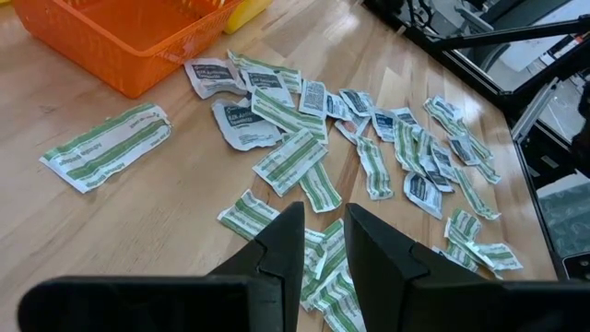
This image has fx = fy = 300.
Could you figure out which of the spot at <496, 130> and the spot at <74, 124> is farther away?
the spot at <496, 130>
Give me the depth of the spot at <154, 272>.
approx. 7 inches
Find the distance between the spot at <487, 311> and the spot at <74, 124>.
approx. 10 inches
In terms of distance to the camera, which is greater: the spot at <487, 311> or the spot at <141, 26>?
the spot at <141, 26>
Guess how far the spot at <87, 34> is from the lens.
approx. 7 inches
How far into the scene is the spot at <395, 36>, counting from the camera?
approx. 25 inches
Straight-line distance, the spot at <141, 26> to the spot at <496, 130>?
approx. 26 inches
